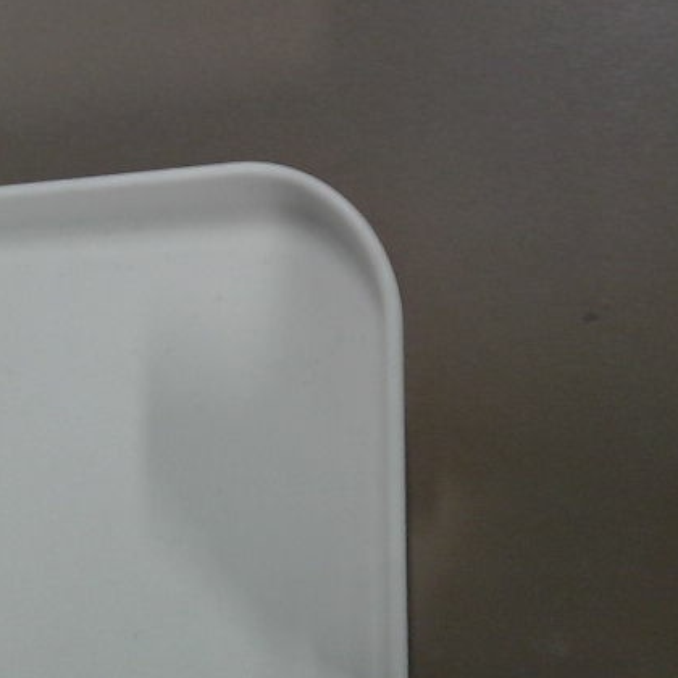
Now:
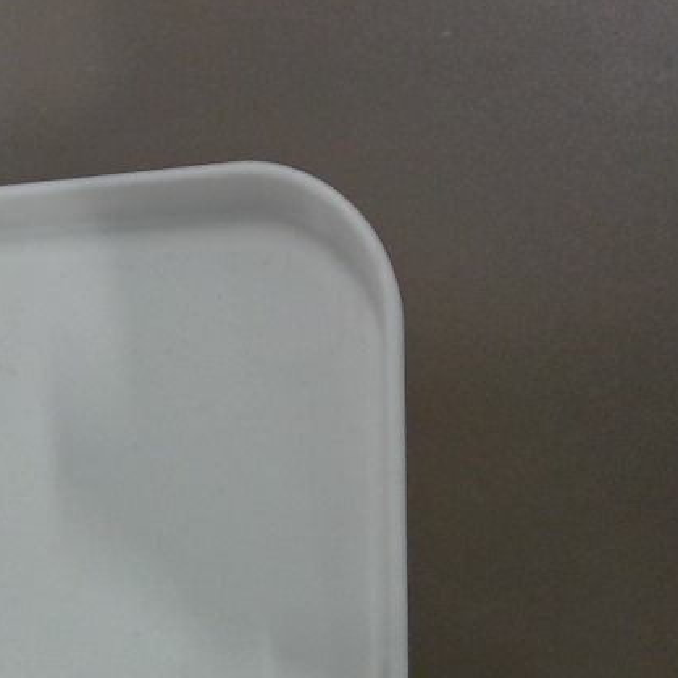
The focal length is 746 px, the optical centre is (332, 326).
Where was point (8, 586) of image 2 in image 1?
out of view
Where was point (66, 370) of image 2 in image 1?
out of view
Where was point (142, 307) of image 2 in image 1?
out of view
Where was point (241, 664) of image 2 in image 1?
out of view
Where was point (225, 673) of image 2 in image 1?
out of view
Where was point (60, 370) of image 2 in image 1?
out of view
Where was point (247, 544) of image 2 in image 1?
out of view
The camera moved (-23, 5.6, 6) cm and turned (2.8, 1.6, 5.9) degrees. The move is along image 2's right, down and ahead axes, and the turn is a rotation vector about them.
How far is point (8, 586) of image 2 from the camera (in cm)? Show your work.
In image 1: out of view, so can't triangulate
Depth by eye ~ 20.2 cm
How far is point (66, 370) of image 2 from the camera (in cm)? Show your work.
In image 1: out of view, so can't triangulate
Depth by eye ~ 20.7 cm
